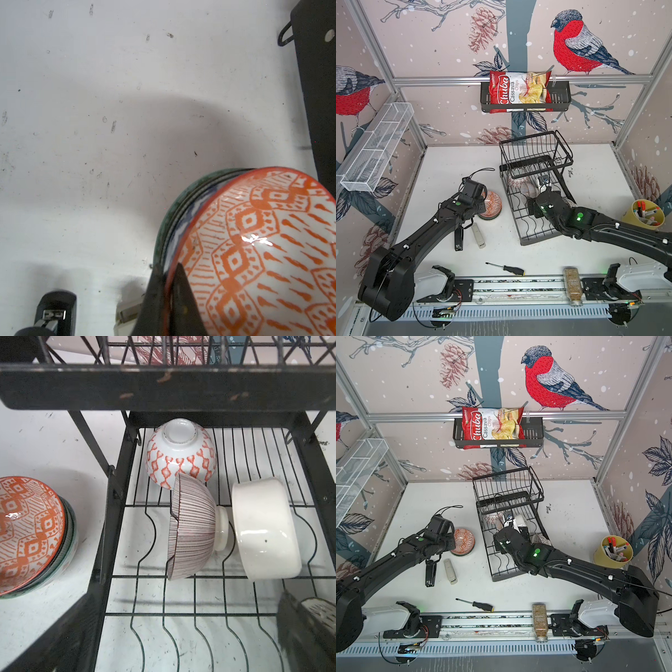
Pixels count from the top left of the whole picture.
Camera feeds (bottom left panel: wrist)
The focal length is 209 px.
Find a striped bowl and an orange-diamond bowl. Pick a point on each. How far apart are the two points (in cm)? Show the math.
Striped bowl: pixel (193, 526), depth ≈ 19.4 cm
Orange-diamond bowl: pixel (180, 452), depth ≈ 28.5 cm
Gap across the image ≈ 7.8 cm
Depth gap = 28.5 - 19.4 = 9.1 cm
Total distance = sqrt(gap across the image^2 + depth gap^2) = sqrt(7.8^2 + 9.1^2) = 12.0 cm
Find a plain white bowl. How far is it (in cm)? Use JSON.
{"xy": [265, 529], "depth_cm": 19.6}
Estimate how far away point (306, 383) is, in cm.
8.3
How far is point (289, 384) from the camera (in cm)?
8.4
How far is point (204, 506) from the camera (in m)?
0.206
